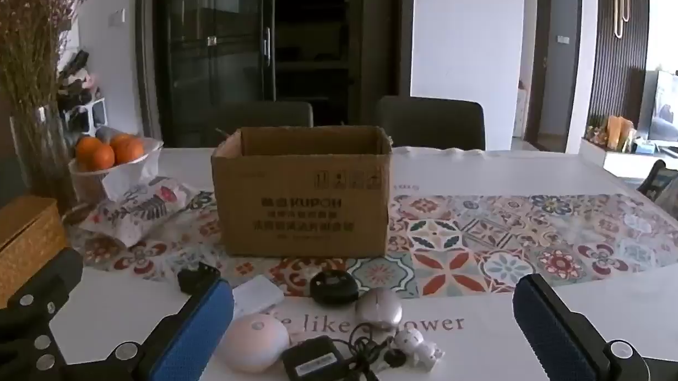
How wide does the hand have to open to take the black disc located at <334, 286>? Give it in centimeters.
Something like 5.8 cm.
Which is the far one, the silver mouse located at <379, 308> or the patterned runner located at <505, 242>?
The patterned runner is the farther one.
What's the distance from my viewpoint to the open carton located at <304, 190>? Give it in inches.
Close to 16.3 in.
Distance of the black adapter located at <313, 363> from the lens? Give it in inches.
10.6 in or so.
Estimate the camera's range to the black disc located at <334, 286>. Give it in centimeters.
It's 37.7 cm away.
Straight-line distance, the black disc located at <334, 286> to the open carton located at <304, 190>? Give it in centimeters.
About 12.3 cm.
